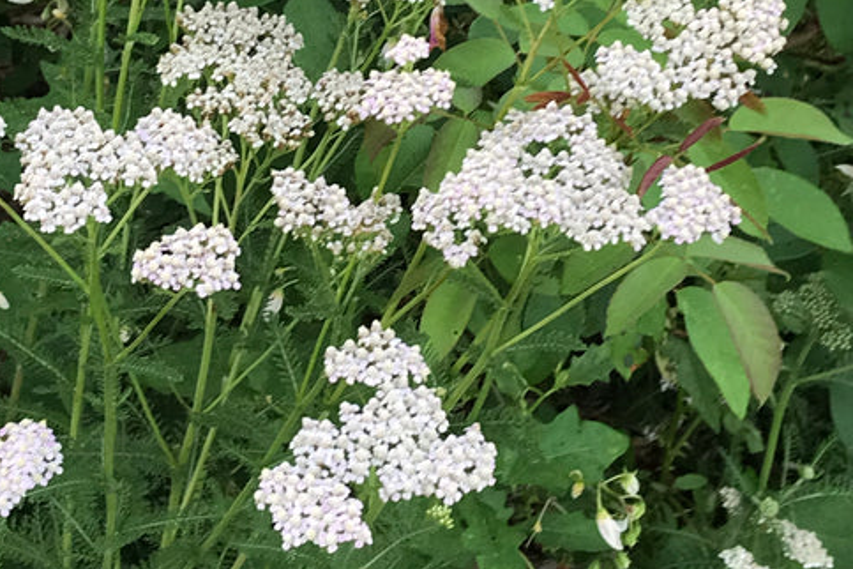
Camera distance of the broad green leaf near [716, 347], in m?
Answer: 0.656m
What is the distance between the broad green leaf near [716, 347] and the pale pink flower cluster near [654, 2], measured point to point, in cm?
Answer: 11.3cm
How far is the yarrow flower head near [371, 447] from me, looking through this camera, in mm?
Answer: 599mm
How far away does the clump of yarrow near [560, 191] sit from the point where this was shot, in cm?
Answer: 60.9cm
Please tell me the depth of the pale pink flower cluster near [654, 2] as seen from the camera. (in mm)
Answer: 649mm
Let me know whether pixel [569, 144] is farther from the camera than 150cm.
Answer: No
